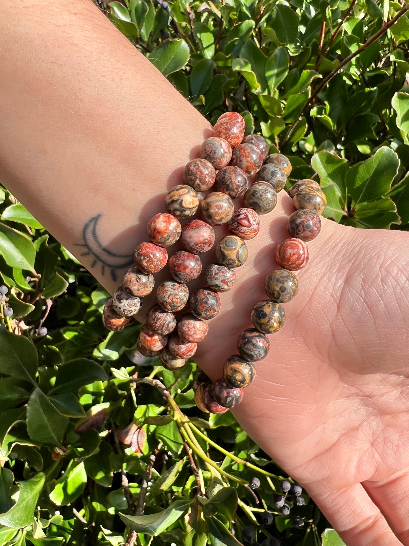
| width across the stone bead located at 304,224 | 0.010 meters. |
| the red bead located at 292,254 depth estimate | 0.180 meters. |
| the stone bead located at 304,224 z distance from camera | 0.182 meters. |
